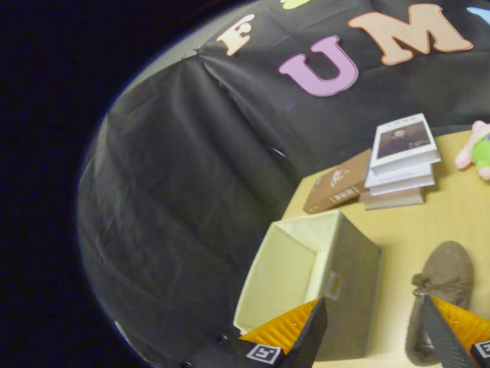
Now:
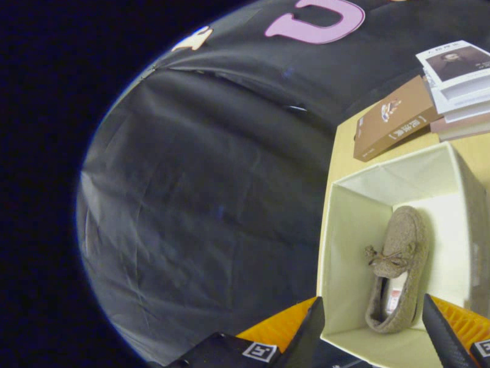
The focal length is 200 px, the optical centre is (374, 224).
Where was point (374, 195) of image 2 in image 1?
[298, 240]
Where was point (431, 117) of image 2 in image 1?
[361, 189]
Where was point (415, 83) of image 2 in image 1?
[366, 154]
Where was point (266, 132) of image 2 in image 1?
[246, 166]
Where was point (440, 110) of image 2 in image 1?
[367, 184]
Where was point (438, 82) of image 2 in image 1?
[374, 159]
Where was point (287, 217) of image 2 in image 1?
[238, 243]
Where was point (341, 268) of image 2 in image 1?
[257, 285]
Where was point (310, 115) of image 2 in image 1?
[285, 161]
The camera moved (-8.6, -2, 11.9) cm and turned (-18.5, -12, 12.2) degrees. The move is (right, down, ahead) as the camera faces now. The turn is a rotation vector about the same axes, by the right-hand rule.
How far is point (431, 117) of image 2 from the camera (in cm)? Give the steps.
Same point in image 1: (361, 189)
Lens distortion: too large to triangulate
Estimated depth ≈ 34.5 cm
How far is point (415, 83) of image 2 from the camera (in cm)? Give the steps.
Same point in image 1: (366, 154)
Lens distortion: too large to triangulate
Estimated depth ≈ 37.3 cm
